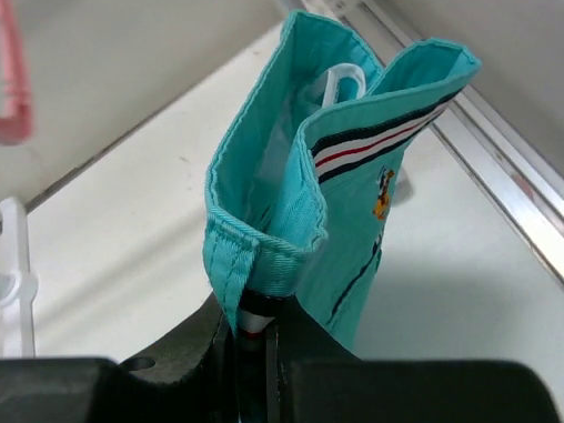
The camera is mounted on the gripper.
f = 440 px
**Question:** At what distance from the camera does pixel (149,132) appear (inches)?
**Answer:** about 25.5 in

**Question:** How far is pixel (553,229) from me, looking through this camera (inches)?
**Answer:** about 13.3 in

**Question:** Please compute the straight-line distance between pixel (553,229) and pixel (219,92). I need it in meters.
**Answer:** about 0.436 m

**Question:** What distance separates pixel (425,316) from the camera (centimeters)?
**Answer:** about 34.4 cm

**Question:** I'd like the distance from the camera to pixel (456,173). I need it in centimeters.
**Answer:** about 38.5 cm

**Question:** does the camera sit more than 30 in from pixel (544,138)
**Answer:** no

